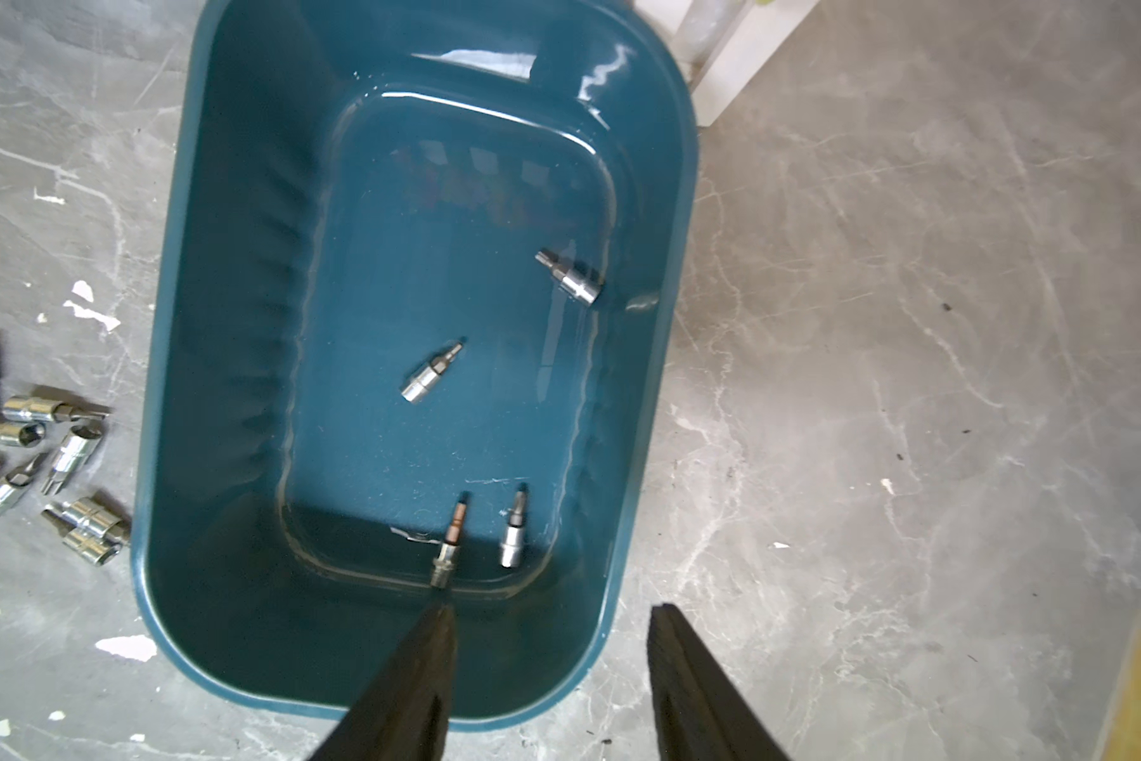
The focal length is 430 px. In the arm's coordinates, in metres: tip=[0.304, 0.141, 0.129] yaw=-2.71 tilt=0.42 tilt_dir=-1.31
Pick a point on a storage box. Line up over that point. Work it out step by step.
Storage box: pixel (609, 65)
Spot straight below the gripper: (529, 476)
Error right in the picture ≈ 0.026 m
Error up in the picture ≈ 0.157 m
Picture right, in the arm's axes = (cos(yaw), sin(yaw)) = (cos(-2.71), sin(-2.71)) = (-0.908, -0.418)
Picture up, in the arm's axes = (-sin(yaw), cos(yaw)) = (0.418, -0.908)
Move = error right × picture right + error up × picture up = 0.026 × (-0.908, -0.418) + 0.157 × (0.418, -0.908) = (0.042, -0.153) m
Goal = tip + move = (0.304, 0.141) + (0.042, -0.153) = (0.346, -0.012) m
Distance to move = √(0.042² + (-0.153)²) = 0.159 m
Lined up before the move (within 0.02 m)? 0.159 ≥ 0.02, so no
